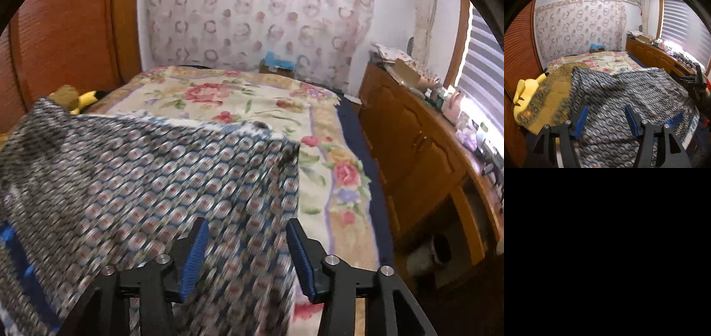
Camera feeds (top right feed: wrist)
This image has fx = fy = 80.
Input: What is the depth value of the spot at (549, 105)? [centimeters]
Output: 16.0 cm.
Input: What's the spatial distance between the spot at (659, 48) and the cloth at (627, 95)? [centimeters]
Output: 175.1 cm.
Input: Need to know if the cloth at (627, 95) is further from the camera than the spot at (664, 63).
Output: No.
Input: depth from camera for the spot at (630, 144)
[centimeters]
Output: 14.2 cm.
Input: Distance of the spot at (644, 71) from the lens? [centimeters]
Output: 37.7 cm.
